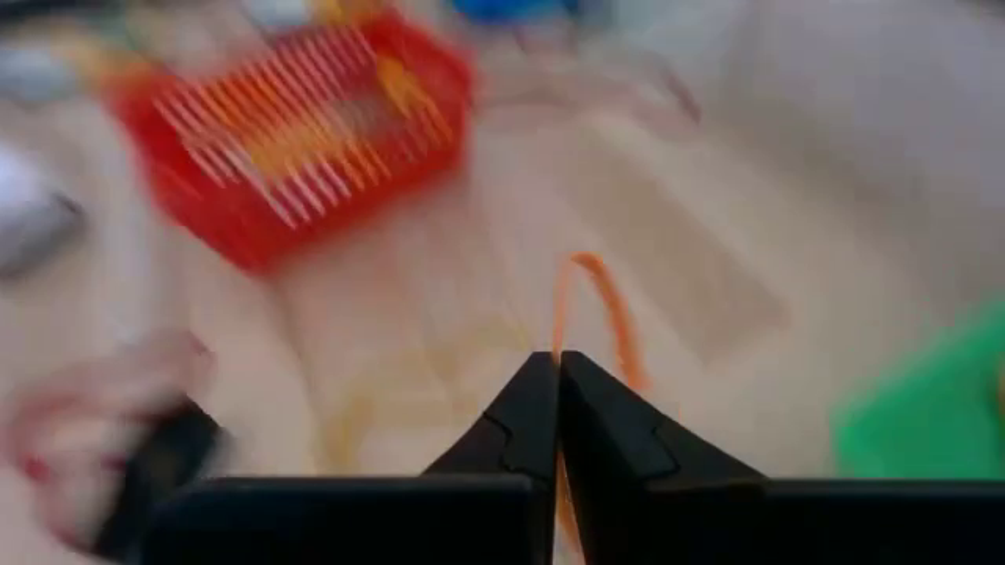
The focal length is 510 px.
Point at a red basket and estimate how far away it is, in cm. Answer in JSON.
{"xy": [285, 142], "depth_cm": 30.1}
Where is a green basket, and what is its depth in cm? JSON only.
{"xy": [919, 432], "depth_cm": 17.3}
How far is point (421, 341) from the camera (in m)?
0.217
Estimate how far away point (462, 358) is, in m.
0.210
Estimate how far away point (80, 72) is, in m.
0.411
